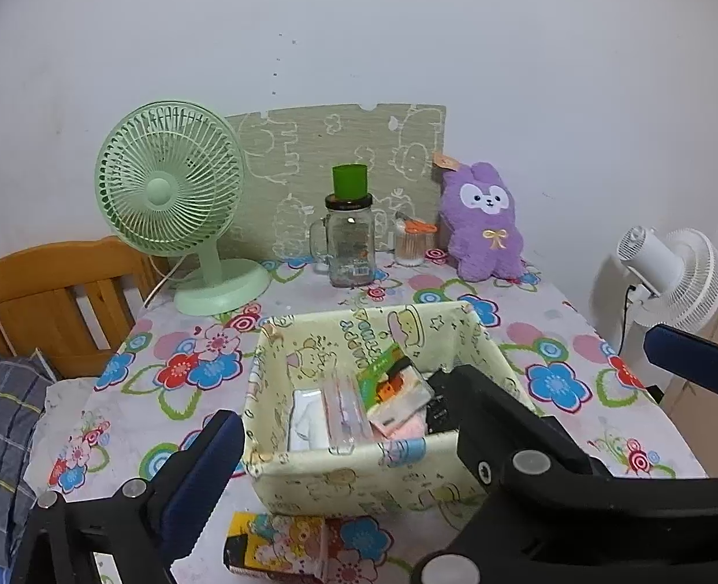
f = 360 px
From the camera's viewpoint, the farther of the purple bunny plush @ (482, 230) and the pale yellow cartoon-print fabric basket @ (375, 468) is the purple bunny plush.
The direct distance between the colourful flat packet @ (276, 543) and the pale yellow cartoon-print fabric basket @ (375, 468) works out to 0.10 m.
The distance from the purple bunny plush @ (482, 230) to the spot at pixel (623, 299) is 0.62 m.
